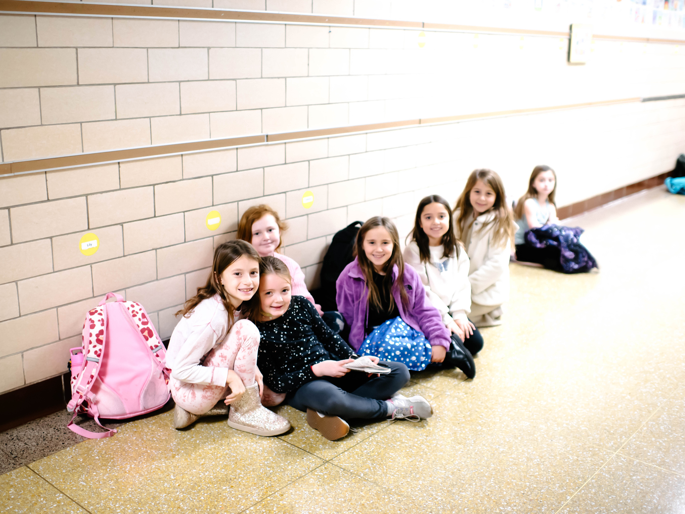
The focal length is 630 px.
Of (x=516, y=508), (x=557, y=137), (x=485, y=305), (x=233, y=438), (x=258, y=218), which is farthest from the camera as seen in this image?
(x=557, y=137)

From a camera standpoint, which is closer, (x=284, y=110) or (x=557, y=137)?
(x=284, y=110)

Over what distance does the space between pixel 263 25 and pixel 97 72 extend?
3.14 ft

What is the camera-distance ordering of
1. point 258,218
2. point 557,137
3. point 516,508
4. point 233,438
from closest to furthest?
point 516,508 < point 233,438 < point 258,218 < point 557,137

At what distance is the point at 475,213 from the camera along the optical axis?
3881 millimetres

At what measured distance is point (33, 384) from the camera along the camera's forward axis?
265 centimetres

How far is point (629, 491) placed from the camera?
2.29 metres

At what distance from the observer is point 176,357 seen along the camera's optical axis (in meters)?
2.52

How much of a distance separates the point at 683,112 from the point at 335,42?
6.99 meters

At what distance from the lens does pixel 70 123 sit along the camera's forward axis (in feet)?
8.40

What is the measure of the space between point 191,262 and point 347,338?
88cm

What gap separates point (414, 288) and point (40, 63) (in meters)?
1.93

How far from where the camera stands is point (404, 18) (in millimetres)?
4029

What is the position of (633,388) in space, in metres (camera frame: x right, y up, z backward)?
(1.41, -0.64, -3.07)

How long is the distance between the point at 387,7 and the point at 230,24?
4.08 ft

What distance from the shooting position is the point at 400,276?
3114mm

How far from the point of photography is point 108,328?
270 centimetres

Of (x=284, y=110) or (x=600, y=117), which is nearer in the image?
(x=284, y=110)

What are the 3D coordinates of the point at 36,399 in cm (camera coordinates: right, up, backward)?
(-130, -61, -267)

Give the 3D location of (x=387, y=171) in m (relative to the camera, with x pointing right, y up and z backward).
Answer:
(0.30, 0.57, -4.20)

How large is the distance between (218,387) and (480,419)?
114 cm

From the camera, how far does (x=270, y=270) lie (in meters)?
2.68
